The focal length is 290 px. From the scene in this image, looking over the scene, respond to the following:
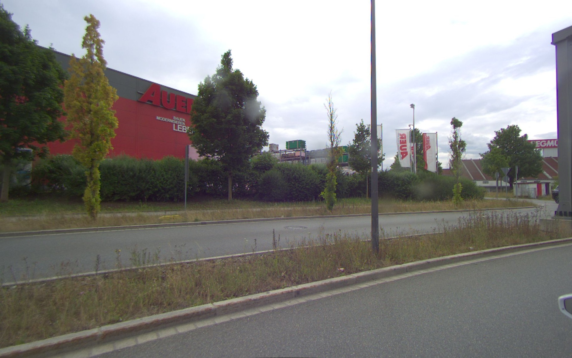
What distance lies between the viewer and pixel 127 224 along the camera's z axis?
8893 millimetres

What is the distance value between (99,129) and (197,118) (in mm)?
9435

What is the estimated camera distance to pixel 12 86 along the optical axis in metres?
12.8

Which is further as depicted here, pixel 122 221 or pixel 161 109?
pixel 161 109

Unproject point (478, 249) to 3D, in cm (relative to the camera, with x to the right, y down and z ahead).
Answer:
(394, 135, 606)

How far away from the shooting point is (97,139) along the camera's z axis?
10.2 m

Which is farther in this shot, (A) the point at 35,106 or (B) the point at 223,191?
(B) the point at 223,191

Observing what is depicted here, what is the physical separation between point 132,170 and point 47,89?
512 cm

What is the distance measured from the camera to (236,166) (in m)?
23.2

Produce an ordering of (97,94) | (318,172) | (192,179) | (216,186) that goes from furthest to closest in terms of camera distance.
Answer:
(318,172) → (216,186) → (192,179) → (97,94)

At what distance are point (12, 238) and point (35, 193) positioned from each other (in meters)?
12.1

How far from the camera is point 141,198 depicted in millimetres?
17656

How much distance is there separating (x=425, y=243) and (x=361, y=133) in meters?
19.4

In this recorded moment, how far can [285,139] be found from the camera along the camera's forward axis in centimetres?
3577

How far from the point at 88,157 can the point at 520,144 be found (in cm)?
6157

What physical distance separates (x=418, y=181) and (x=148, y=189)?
69.7 feet

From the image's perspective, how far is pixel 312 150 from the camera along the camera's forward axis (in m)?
41.3

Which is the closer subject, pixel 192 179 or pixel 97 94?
pixel 97 94

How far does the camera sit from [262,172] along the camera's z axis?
2119cm

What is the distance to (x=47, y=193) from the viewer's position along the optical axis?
16.6m

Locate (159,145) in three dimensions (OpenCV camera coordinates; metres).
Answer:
(-13.52, -3.60, 30.91)

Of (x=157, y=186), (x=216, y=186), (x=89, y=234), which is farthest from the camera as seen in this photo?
(x=216, y=186)

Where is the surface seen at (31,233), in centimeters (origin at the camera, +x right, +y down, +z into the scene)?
(-661, 129, 755)
